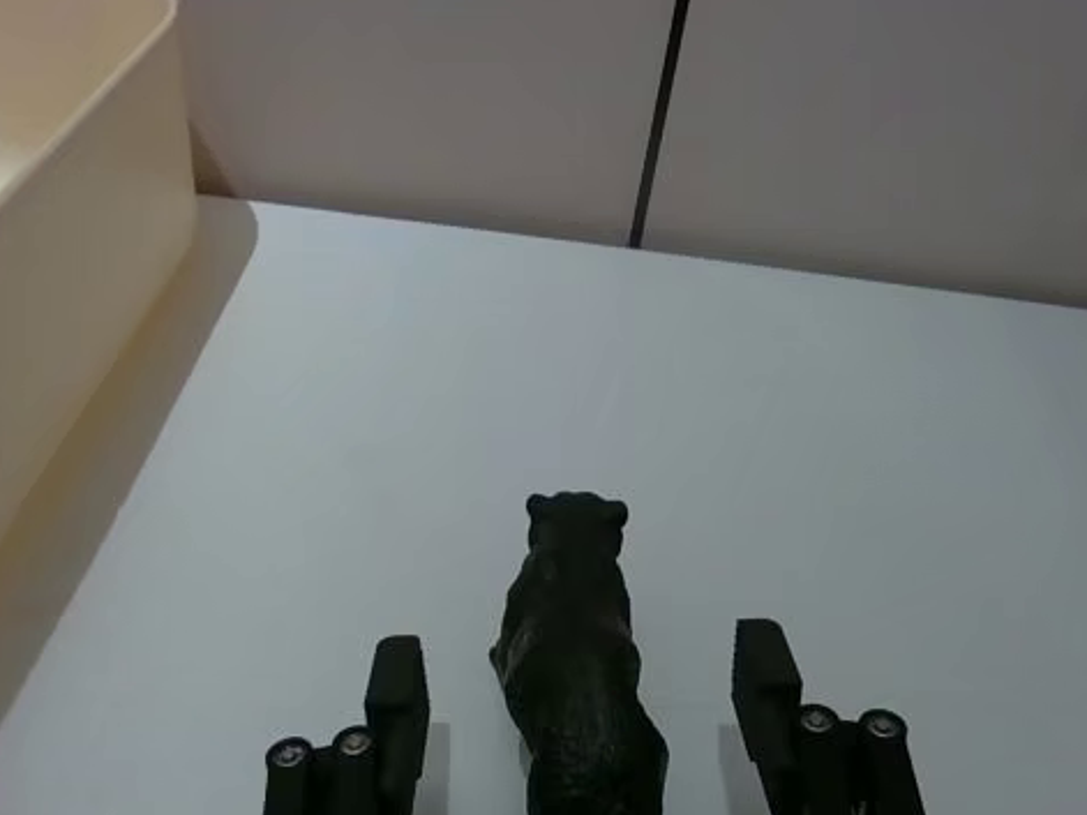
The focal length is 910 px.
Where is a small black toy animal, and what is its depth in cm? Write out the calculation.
Position in the image: (568, 666)
Edge pixels: (501, 683), (638, 661)
Span in pixels = sqrt((638 - 501)**2 + (683 - 661)**2) = 139 px
True span ~ 2.5 cm
Depth = focal length * true span / span in pixels = 910 * 2.5 / 139 = 16.4 cm
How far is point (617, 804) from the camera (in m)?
0.15
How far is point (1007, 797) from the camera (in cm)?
21.4
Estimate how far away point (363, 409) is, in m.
0.27
